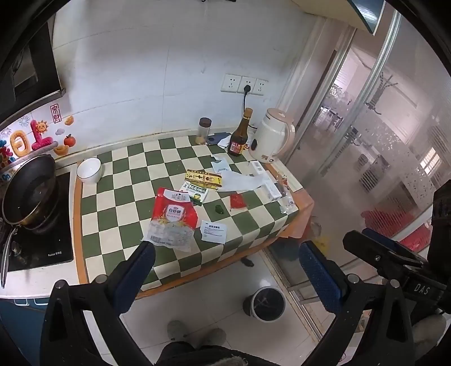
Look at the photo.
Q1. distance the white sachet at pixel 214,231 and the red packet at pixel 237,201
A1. The distance is about 15.4 centimeters.

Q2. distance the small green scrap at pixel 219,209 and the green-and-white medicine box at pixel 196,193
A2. The distance is about 9.7 centimeters.

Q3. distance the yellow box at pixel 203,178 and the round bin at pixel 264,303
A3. The distance is about 99.7 centimeters.

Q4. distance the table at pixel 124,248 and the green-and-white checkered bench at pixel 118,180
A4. The distance is about 26.5 centimeters.

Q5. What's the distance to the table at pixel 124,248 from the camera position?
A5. Estimated at 42.0 centimeters.

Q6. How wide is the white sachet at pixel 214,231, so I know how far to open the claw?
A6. 8.5 centimeters or so.

